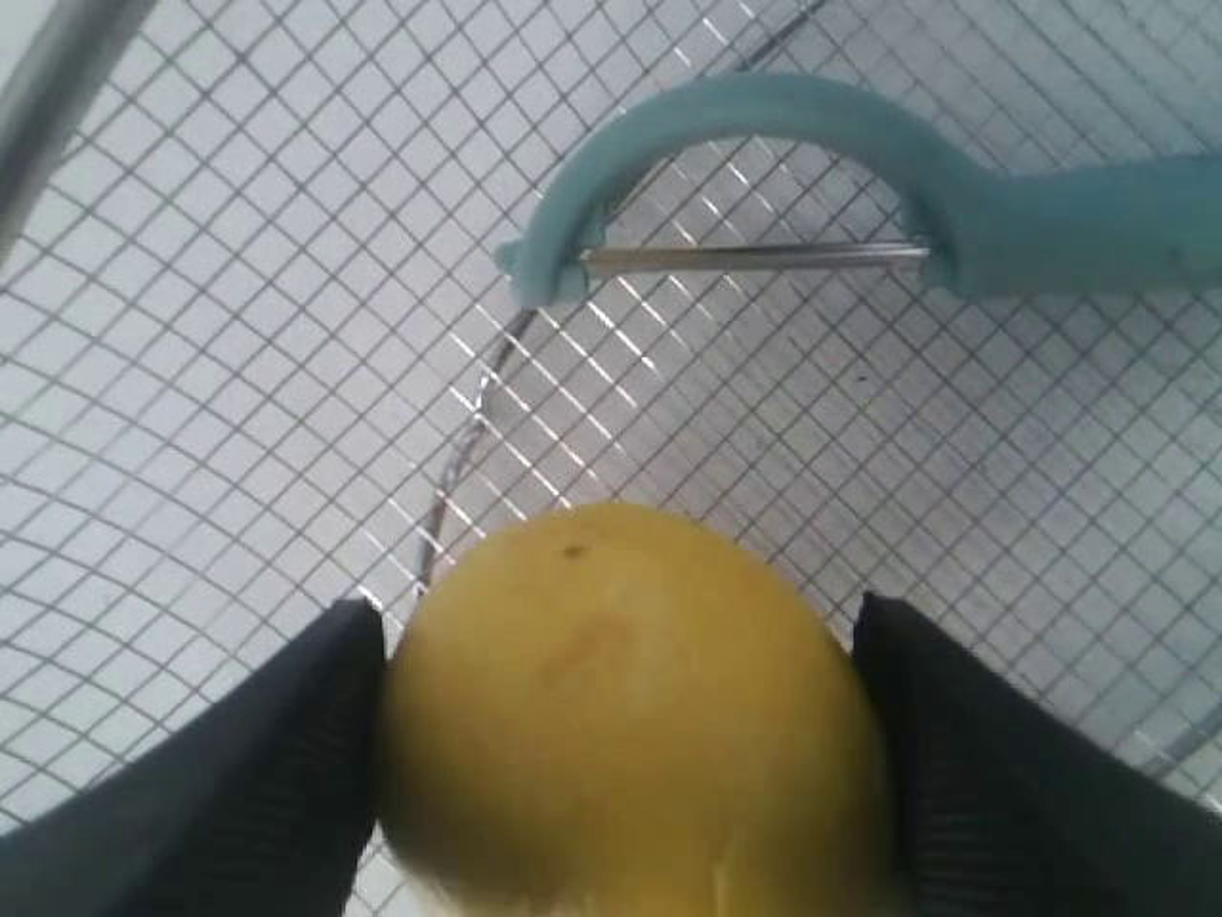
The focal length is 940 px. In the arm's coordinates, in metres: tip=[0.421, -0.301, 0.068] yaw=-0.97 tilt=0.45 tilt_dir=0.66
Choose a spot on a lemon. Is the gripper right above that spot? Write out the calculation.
Lemon: at (631, 730)
Spot straight below the gripper: (621, 666)
Gap right in the picture ≈ 0.001 m
Gap up in the picture ≈ 0.000 m
Picture right, in the arm's axes = (cos(yaw), sin(yaw)) = (cos(-0.97), sin(-0.97)) = (0.565, -0.825)
Picture up, in the arm's axes = (-sin(yaw), cos(yaw)) = (0.825, 0.565)
Move = gap right × picture right + gap up × picture up = 0.001 × (0.565, -0.825) + 0.000 × (0.825, 0.565) = (0.001, -0.001) m
New position = tip + move = (0.421, -0.301) + (0.001, -0.001) = (0.422, -0.302) m
Length of the move = √(0.001² + (-0.001)²) = 0.001 m
Lined up (within 0.02 m)? 0.001 < 0.02, so yes
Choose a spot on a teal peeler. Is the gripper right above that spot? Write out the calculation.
Teal peeler: at (1135, 228)
Spot straight below the gripper: (621, 666)
Gap right in the picture ≈ 0.075 m
Gap up in the picture ≈ 0.061 m
Picture right, in the arm's axes = (cos(yaw), sin(yaw)) = (cos(-0.97), sin(-0.97)) = (0.565, -0.825)
Picture up, in the arm's axes = (-sin(yaw), cos(yaw)) = (0.825, 0.565)
Move = gap right × picture right + gap up × picture up = 0.075 × (0.565, -0.825) + 0.061 × (0.825, 0.565) = (0.093, -0.027) m
New position = tip + move = (0.421, -0.301) + (0.093, -0.027) = (0.514, -0.328) m
Length of the move = √(0.093² + (-0.027)²) = 0.097 m
Lined up (within 0.02 m)? 0.097 ≥ 0.02, so no
